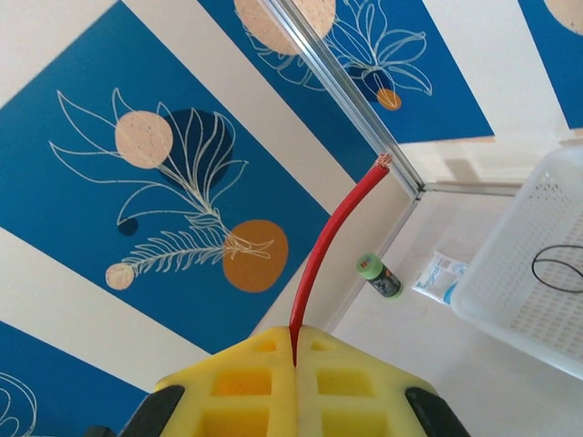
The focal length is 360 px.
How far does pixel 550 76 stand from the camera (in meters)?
0.527

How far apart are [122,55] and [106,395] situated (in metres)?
0.624

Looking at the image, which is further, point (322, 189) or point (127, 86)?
point (322, 189)

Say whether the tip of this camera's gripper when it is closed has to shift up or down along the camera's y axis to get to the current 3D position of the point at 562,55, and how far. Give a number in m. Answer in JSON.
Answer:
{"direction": "up", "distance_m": 0.261}

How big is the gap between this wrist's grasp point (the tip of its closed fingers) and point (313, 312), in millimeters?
806

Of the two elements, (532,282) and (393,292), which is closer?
(532,282)

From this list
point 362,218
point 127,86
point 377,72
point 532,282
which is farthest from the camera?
point 362,218

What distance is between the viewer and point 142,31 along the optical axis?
630 millimetres

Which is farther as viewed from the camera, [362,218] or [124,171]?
[362,218]

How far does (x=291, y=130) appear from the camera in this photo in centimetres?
79.4

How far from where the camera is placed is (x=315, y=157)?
0.830m

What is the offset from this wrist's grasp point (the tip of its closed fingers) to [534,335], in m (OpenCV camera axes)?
(0.366, 0.142, 0.439)

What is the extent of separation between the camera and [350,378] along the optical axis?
0.237 feet

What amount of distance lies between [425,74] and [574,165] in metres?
0.294

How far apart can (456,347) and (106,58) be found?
77.7 cm

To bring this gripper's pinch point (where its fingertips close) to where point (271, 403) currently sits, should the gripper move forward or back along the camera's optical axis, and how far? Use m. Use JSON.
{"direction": "back", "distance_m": 0.035}

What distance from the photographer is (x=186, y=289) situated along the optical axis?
720 millimetres

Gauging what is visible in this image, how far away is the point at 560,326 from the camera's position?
51.6 cm

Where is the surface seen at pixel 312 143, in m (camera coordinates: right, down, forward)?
(0.053, -0.172, 0.822)

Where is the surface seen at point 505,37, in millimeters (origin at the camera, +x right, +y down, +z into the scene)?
(318, -267, 523)

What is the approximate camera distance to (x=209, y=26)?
2.242 feet

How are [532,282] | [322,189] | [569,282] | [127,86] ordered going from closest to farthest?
[569,282] → [532,282] → [127,86] → [322,189]

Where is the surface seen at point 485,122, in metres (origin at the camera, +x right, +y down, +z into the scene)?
(0.370, -0.182, 0.673)

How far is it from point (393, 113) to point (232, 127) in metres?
0.368

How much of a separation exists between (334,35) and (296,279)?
53.4 centimetres

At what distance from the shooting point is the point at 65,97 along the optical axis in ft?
1.927

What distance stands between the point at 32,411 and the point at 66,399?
0.169ft
